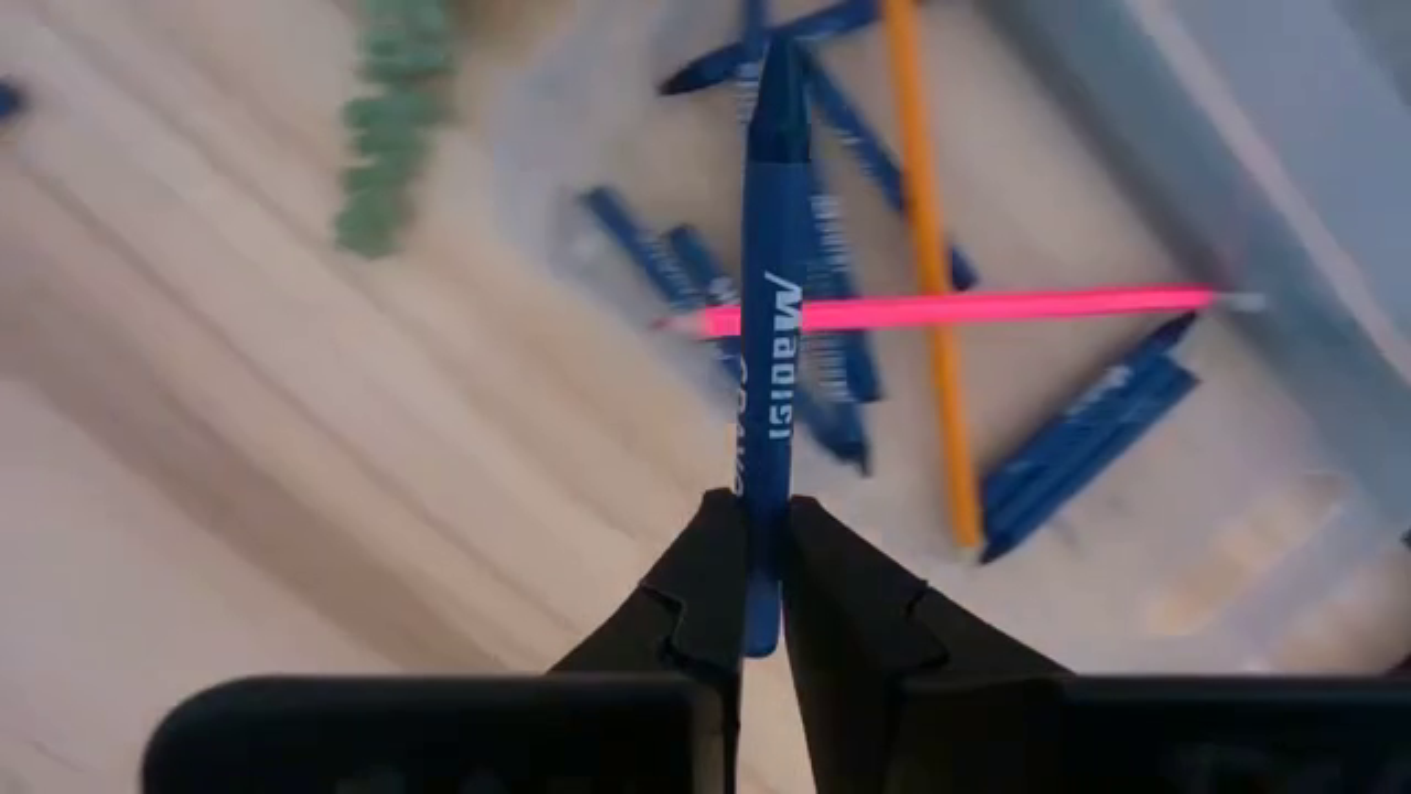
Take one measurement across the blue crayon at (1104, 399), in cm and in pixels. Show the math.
Actual span ~ 9.0 cm
Opposite edges: (983, 508), (1196, 319)
Span in pixels = sqrt((1196 - 983)**2 + (508 - 319)**2) = 285 px
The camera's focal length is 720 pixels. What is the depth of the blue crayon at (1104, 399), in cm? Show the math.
Distance = focal length * actual span / span in pixels = 720 * 9.0 / 285 = 22.7 cm
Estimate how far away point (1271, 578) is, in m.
0.249
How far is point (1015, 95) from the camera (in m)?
0.207
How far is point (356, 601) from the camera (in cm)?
22.7
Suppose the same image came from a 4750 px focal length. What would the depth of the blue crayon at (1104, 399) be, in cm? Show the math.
Distance = focal length * actual span / span in pixels = 4750 * 9.0 / 285 = 150.0 cm
